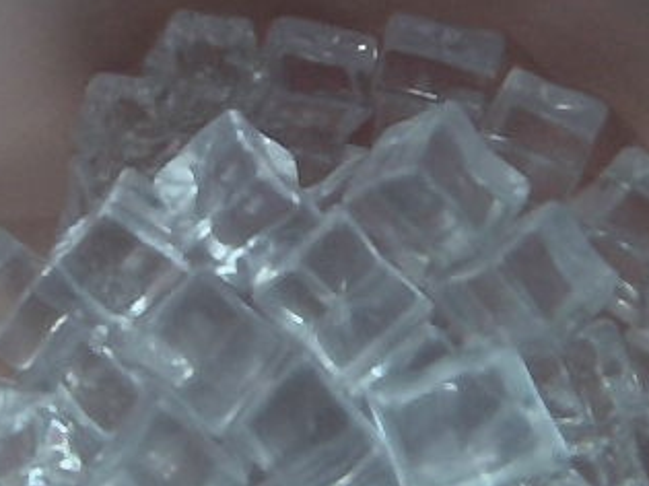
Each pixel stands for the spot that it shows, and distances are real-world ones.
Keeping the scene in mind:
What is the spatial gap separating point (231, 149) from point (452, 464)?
0.227 ft

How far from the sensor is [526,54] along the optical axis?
0.599ft

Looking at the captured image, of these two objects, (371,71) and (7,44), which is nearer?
(7,44)

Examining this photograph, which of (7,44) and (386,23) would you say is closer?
(7,44)

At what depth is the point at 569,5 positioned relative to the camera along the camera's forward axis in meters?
0.162

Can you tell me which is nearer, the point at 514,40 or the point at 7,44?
the point at 7,44

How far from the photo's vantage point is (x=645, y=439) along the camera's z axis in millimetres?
191

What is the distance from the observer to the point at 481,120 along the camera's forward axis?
0.605 feet

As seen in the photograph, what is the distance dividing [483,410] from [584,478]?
29 mm

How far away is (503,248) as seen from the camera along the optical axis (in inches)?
7.19

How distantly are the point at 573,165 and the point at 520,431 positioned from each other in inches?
1.99

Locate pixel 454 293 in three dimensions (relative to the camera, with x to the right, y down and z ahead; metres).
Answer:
(0.024, 0.009, 0.182)

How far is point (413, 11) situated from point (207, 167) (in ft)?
0.162

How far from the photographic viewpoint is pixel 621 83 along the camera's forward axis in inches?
6.92

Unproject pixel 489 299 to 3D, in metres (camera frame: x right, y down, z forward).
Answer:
(0.031, 0.010, 0.183)

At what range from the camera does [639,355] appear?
0.189 meters

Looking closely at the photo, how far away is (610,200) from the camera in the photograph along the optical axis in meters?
0.185

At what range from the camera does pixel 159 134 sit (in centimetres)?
18.4

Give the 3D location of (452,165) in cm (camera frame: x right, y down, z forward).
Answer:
(2.4, -1.5, 18.0)

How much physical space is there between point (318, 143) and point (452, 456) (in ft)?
0.203

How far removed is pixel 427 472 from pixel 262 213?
54 mm
